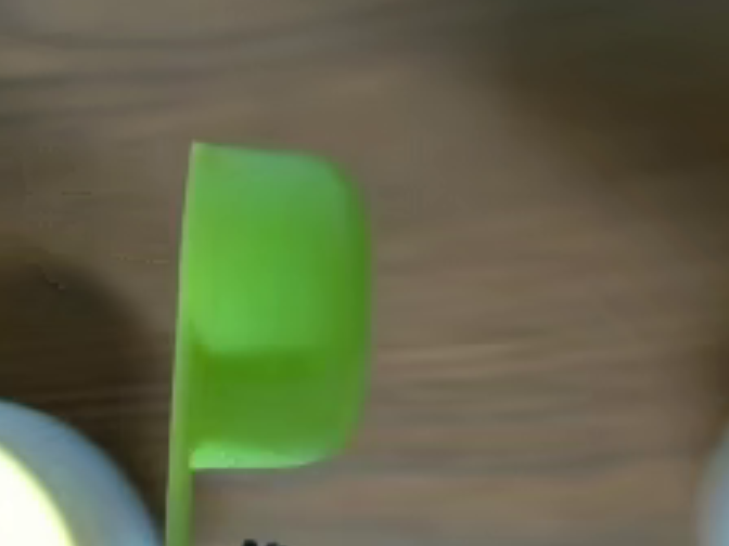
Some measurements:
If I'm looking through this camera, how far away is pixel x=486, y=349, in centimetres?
34.8 centimetres or so.

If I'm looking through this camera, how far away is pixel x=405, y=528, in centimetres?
33.6 centimetres or so.

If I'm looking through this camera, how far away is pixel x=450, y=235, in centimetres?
35.8 centimetres or so.

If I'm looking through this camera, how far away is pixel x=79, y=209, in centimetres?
37.4 centimetres or so.

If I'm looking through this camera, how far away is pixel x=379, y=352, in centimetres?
35.1 centimetres or so.

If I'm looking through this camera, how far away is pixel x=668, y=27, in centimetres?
36.7 centimetres or so.

